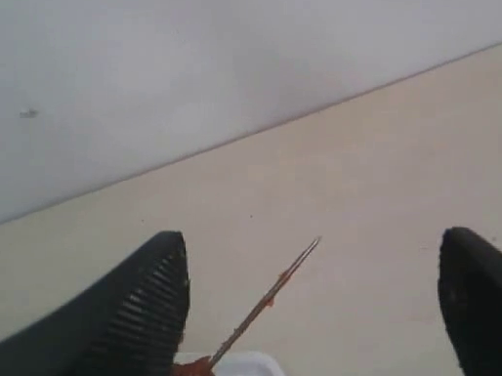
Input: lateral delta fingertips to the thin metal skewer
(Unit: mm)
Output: 16 mm to the left
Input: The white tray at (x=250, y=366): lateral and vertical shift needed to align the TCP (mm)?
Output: 40 mm to the left, 197 mm down
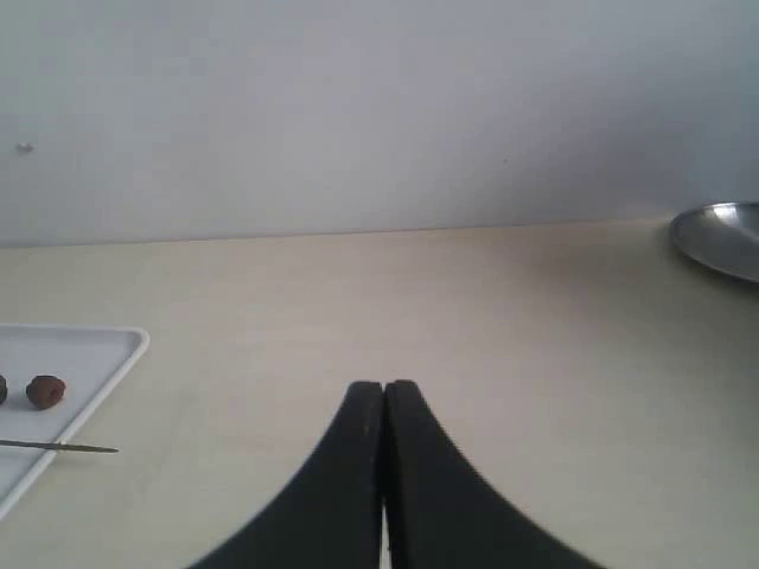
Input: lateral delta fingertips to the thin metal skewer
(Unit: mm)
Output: 232 mm to the left
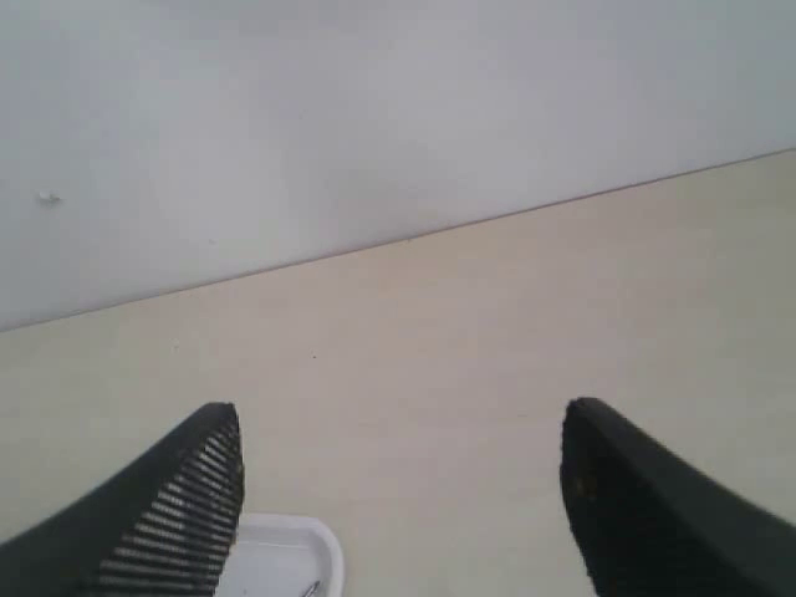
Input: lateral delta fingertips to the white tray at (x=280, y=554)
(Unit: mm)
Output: 66 mm to the left
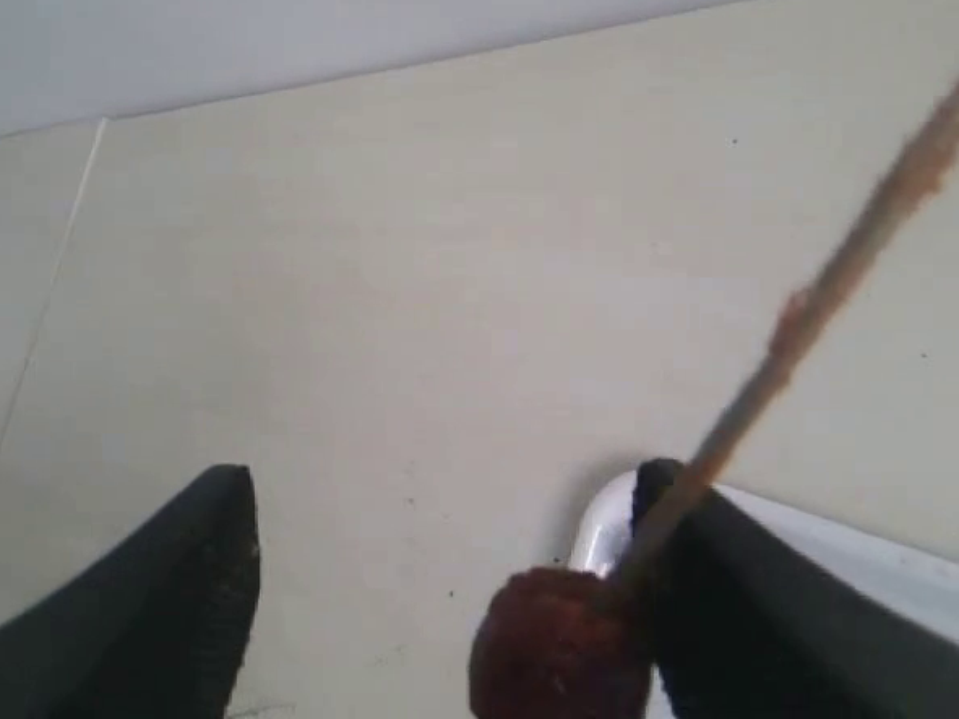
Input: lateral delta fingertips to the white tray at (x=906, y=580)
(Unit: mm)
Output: 135 mm to the right
